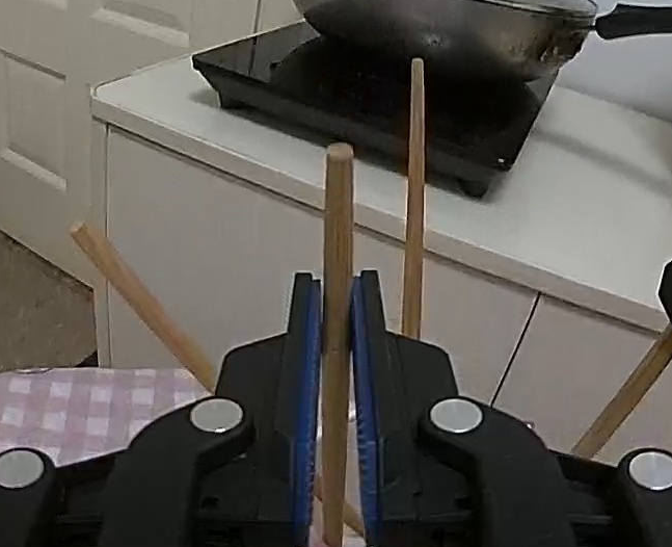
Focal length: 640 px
what depth is the point at column 32, row 334 at
[inches] Just the number.
50.9

the depth at the point at column 101, row 17, in inches? Just the number.
42.7

Tell me how far into the scene the point at column 65, row 399 sits, measured from the camera. [inches] Just the number.
13.2

Estimate how far from the lens the point at column 317, row 125 is. [inches] Just the number.
19.2

Nearer to camera: the point at column 565, row 54, or the point at column 2, row 95?
point at column 565, row 54

If I drew a straight line from the point at column 101, row 17 to the point at column 160, row 178, how long would it be, in inches? Just the number.
29.6

